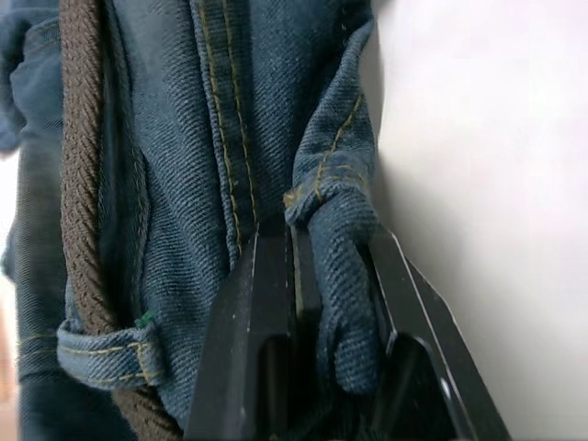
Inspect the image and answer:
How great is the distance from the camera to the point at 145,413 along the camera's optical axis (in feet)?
0.252

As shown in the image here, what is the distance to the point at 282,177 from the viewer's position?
0.090 m

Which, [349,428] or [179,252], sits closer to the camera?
[349,428]

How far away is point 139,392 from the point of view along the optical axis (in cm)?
7.8

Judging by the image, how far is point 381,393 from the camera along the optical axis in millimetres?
60

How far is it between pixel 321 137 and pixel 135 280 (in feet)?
0.189

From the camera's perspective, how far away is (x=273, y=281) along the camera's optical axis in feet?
0.203

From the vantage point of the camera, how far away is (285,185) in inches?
3.56

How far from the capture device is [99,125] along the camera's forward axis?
99 mm

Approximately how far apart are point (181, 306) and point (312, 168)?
0.044 meters

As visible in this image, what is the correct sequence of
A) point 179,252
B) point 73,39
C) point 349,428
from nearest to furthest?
1. point 349,428
2. point 179,252
3. point 73,39

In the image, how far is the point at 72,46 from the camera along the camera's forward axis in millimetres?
111

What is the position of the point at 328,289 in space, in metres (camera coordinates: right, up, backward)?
(0.006, -0.012, -0.061)

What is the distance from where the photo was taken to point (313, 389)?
0.206 ft

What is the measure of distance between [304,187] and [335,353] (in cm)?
3.4

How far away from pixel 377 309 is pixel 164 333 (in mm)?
48

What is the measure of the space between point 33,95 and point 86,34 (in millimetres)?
98

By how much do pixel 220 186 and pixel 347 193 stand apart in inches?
1.26

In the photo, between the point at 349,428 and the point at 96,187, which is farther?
the point at 96,187

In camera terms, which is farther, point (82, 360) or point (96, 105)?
point (96, 105)

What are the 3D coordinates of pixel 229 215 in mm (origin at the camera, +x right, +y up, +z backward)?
(-15, 1, -86)

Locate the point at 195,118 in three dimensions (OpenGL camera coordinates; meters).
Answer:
(-0.023, 0.025, -0.088)

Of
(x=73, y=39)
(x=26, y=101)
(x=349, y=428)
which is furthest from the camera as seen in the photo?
(x=26, y=101)
